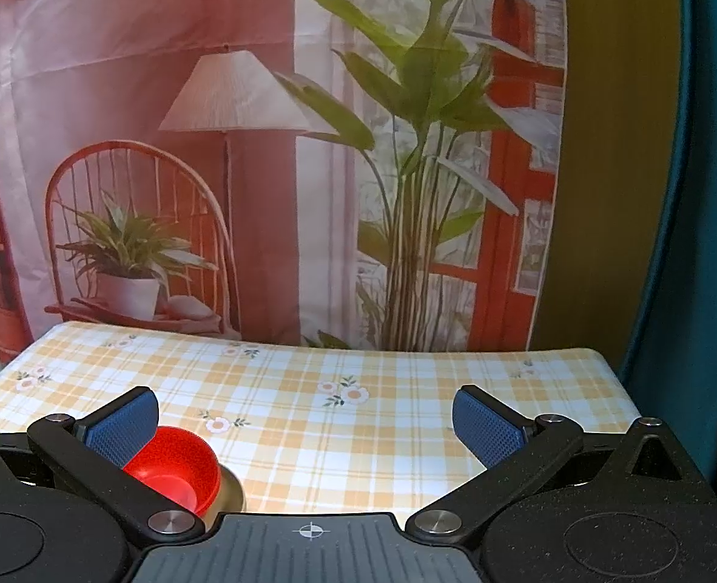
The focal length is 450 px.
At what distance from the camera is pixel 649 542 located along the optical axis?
0.05 meters

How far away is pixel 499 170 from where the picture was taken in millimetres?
630

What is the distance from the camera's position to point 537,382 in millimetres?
613

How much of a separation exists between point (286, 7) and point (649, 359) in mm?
750

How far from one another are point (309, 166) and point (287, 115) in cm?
8.5

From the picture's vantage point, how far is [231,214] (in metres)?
0.70

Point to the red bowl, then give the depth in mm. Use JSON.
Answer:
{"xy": [176, 472], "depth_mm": 393}

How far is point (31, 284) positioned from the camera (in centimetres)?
81.2

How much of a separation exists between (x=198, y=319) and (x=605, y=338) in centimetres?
77.9

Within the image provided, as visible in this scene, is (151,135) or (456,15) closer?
(456,15)

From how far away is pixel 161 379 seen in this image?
59.6 cm

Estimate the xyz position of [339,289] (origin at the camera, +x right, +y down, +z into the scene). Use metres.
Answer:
(-0.030, -0.002, 0.743)

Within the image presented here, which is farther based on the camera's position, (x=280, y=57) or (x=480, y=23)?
(x=280, y=57)

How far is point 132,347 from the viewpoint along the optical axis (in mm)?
665

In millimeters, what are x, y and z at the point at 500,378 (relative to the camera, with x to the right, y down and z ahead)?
(208, 125, 629)

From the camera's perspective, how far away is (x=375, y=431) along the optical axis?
20.77 inches

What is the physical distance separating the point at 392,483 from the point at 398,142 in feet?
1.49

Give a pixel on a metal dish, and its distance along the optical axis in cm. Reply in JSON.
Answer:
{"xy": [230, 493], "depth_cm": 38.4}

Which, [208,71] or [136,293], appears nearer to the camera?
[208,71]
